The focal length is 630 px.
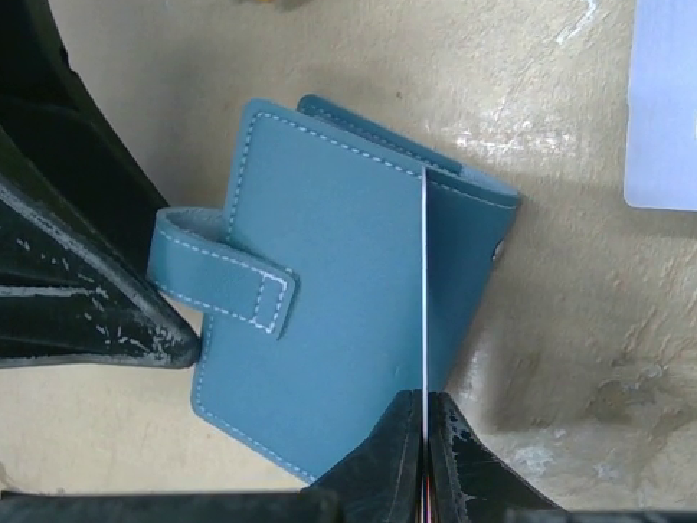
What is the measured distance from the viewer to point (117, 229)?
0.694ft

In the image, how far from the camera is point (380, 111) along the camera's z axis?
0.609 feet

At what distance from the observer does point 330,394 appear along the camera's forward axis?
17.6cm

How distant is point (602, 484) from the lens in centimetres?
15.9

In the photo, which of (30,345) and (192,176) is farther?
(192,176)

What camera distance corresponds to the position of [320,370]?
0.175 metres

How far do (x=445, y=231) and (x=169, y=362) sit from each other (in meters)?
0.093

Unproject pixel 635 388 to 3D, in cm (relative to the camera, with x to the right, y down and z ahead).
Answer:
(7.4, 3.2, 15.1)

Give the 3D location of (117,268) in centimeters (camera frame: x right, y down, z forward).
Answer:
(-6.0, 0.2, 17.4)

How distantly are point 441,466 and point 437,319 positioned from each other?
72 millimetres

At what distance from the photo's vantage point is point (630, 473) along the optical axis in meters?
0.154

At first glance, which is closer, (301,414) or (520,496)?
(520,496)

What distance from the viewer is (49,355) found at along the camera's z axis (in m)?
0.181

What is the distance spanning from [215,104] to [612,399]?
160mm

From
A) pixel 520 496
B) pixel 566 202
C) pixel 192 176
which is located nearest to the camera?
pixel 520 496

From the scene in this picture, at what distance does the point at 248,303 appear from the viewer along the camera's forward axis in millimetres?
178

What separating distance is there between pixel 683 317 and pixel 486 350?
5.5 cm

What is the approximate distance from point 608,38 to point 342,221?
79mm

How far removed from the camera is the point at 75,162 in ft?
0.657

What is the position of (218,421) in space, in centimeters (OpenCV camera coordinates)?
(-4.0, 5.0, 19.8)

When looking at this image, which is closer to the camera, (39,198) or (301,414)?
(39,198)

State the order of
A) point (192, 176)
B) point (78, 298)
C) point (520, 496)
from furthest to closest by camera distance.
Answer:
1. point (192, 176)
2. point (78, 298)
3. point (520, 496)

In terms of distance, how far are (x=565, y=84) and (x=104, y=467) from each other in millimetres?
262
